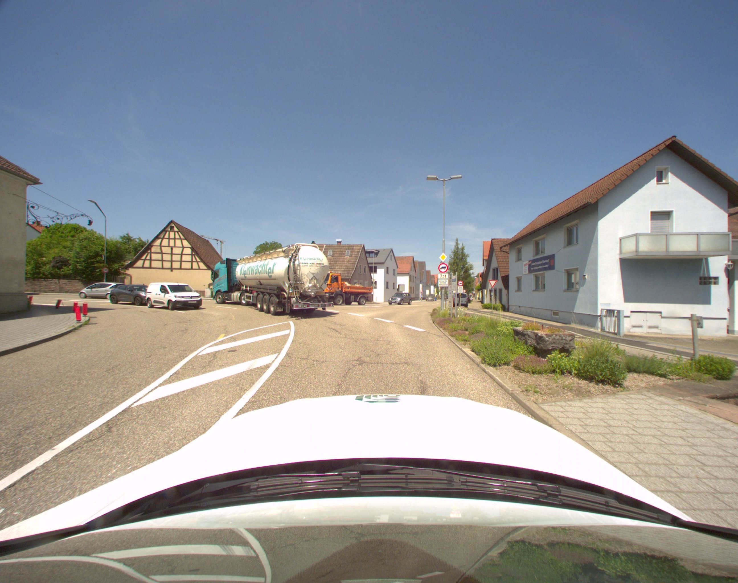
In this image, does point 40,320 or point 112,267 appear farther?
point 112,267

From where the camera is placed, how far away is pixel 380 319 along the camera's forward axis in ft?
44.5

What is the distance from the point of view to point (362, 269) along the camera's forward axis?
135 feet

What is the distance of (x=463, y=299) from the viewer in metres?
35.9

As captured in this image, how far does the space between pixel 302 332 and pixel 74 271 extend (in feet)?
117

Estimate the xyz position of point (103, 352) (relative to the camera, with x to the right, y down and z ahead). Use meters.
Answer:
(-6.65, 1.52, 6.79)

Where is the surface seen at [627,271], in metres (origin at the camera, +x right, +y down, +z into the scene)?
(12.42, -0.90, 13.52)

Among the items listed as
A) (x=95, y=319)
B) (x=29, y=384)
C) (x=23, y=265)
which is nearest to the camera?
(x=29, y=384)

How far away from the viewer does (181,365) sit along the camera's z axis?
5663 mm

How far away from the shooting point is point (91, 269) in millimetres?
29480

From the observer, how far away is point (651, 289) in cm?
1340

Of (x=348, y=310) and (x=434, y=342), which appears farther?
(x=348, y=310)

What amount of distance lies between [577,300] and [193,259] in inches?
1449

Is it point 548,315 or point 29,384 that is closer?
point 29,384

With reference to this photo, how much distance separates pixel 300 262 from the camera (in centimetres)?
1365

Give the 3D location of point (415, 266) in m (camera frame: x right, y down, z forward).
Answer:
(11.59, -6.60, 77.85)

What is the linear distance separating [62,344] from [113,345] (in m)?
1.44

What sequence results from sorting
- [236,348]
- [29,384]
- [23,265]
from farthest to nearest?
1. [23,265]
2. [236,348]
3. [29,384]

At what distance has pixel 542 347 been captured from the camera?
547 cm

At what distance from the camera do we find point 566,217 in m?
16.6

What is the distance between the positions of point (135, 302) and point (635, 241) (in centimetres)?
3135

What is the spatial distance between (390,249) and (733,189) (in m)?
42.3

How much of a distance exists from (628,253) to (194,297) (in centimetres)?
2489
